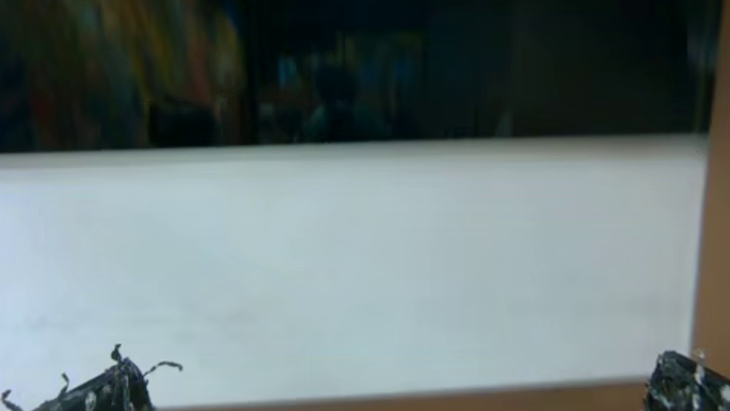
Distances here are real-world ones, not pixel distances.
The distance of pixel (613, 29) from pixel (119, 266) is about 75.2 cm.
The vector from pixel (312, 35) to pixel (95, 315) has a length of 49.6 cm.
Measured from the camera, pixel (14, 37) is 66.9 cm away.
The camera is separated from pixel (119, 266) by 70.6 cm.
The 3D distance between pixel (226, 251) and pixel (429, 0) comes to 43.9 cm.
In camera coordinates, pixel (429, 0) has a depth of 65.7 cm.
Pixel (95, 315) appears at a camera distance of 71.6 cm.
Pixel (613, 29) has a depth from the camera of 65.8 cm.
